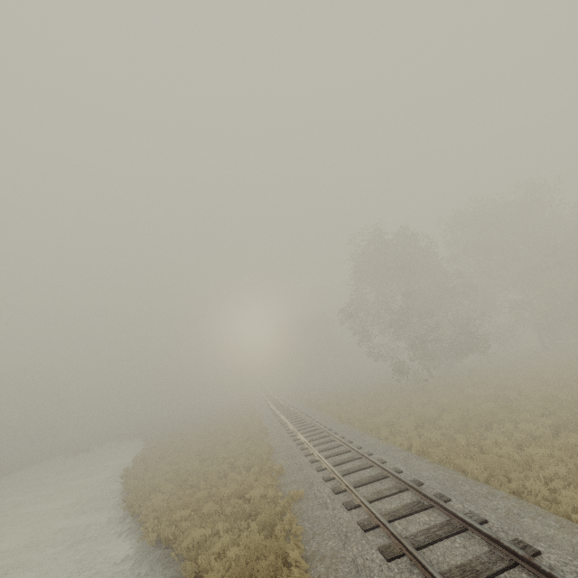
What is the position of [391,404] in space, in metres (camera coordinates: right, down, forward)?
(7.73, 8.68, 21.78)

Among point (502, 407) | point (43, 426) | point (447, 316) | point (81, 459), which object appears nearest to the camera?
point (502, 407)

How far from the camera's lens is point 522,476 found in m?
8.70

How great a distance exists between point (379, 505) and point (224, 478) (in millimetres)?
9980

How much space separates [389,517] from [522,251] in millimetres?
32811

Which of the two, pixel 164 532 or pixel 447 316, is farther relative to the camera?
pixel 447 316

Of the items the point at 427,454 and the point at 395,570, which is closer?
the point at 395,570

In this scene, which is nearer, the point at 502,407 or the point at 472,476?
the point at 472,476

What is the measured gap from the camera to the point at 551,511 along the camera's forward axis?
701 centimetres

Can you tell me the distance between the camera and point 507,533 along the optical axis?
19.7 ft

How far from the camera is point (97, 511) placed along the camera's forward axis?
15.7 meters

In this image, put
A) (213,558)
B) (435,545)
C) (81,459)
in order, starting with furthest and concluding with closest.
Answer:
1. (81,459)
2. (213,558)
3. (435,545)

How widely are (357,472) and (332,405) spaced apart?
19.2 m

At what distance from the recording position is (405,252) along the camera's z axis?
100 ft

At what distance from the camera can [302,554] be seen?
7344 millimetres

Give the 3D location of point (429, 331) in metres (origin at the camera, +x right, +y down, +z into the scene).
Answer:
(13.52, 4.13, 27.83)
